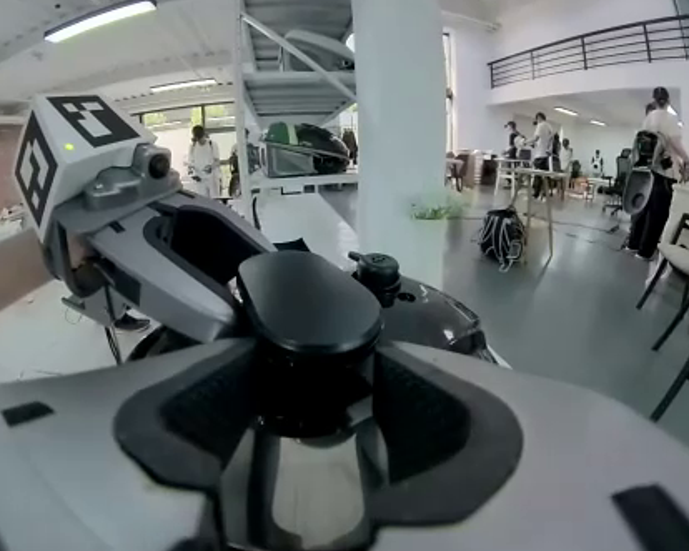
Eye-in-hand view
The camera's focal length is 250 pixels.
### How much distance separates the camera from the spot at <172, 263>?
0.11 m.

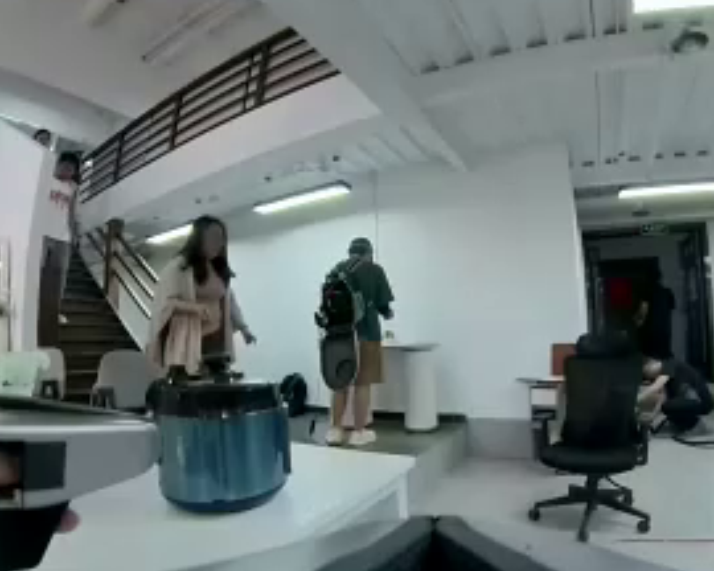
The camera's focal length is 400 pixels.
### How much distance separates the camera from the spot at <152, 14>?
5.70 m.

